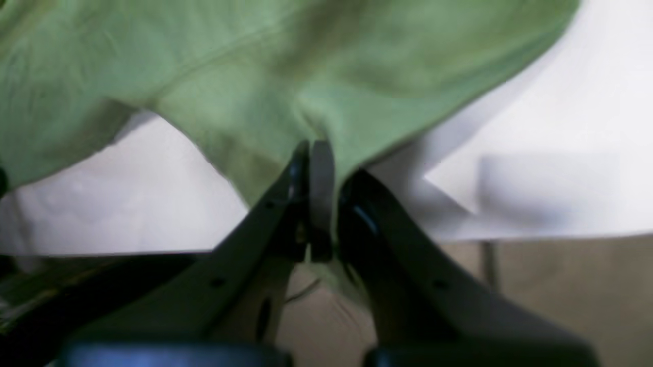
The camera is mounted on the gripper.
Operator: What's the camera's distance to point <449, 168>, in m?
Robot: Around 0.12 metres.
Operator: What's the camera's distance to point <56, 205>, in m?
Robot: Around 0.34 metres.
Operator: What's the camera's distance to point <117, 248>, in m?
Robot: Around 0.30 metres.
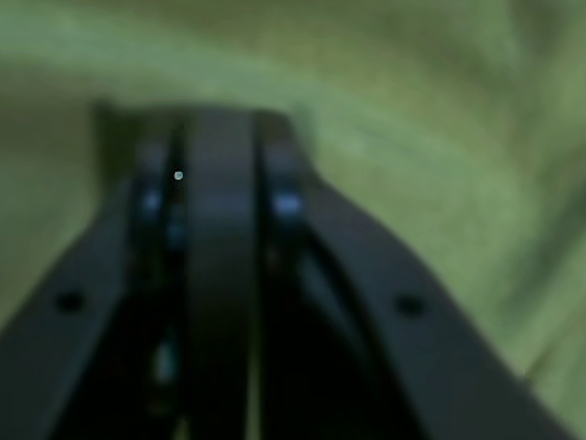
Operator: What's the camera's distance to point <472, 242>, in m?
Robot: Around 0.15 metres.
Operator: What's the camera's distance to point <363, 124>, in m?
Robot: Around 0.14 metres.
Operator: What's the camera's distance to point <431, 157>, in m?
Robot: Around 0.15 metres.
